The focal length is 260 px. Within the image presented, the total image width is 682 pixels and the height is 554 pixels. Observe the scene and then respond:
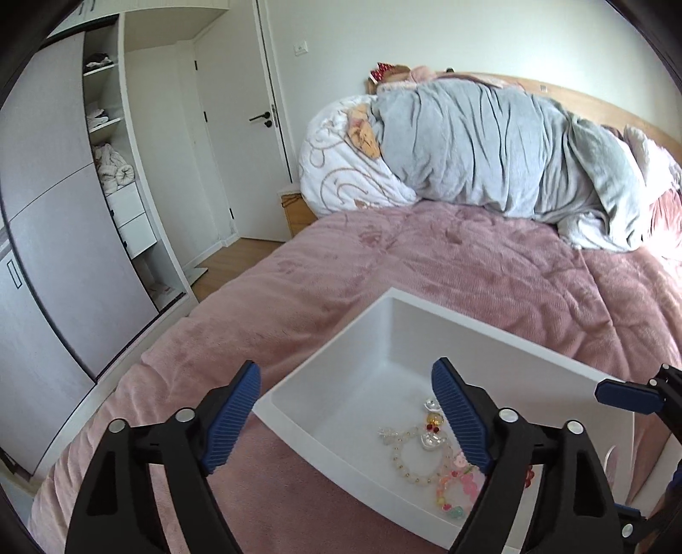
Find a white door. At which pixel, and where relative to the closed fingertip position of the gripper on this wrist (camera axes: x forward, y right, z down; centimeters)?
(239, 128), offset (142.2, -77.8, -126.7)

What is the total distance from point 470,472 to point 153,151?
2.348m

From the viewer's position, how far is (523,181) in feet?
1.783

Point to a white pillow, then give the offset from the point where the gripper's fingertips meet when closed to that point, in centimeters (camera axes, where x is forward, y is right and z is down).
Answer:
(337, 171), offset (53.9, -1.8, -37.5)

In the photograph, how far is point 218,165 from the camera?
6.201 feet

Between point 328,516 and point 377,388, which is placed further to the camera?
point 377,388

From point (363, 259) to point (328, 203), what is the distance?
1.045 ft

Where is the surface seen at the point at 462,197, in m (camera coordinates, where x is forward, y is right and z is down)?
(0.670, 0.344, -0.279)

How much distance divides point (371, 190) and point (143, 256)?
1.613 metres

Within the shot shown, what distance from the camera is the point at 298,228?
1.395 metres

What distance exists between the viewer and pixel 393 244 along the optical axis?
0.545 m

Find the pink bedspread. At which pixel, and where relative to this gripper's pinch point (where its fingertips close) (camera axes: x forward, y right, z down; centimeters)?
[426, 264], offset (33.9, 15.5, -8.9)

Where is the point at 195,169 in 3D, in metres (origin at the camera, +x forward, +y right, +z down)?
(1.790, -1.266, -1.059)

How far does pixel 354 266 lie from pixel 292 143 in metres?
1.442

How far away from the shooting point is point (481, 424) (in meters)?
0.068

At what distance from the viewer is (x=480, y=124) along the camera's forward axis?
0.527m

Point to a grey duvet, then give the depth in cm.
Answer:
(512, 149), 51.6 cm

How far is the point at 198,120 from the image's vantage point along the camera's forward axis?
5.274 feet

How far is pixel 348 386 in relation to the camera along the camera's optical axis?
0.265 meters

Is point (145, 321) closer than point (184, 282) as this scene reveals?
Yes

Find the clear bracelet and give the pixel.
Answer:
(411, 456)

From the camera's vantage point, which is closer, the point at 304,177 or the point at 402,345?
the point at 402,345
